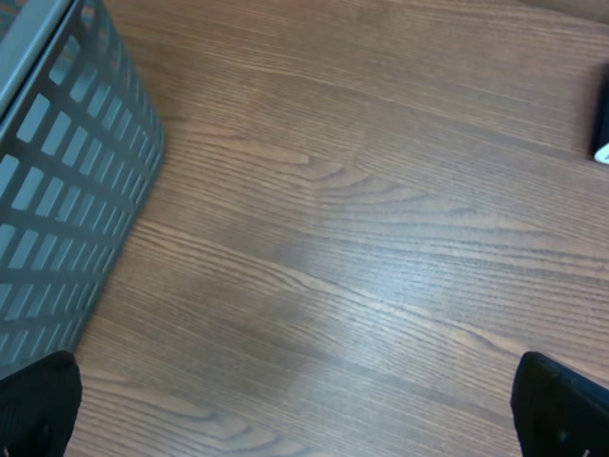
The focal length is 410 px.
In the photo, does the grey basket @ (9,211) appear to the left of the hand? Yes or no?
yes
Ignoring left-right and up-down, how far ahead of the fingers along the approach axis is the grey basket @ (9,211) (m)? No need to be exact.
Roughly 0.14 metres ahead of the tips.
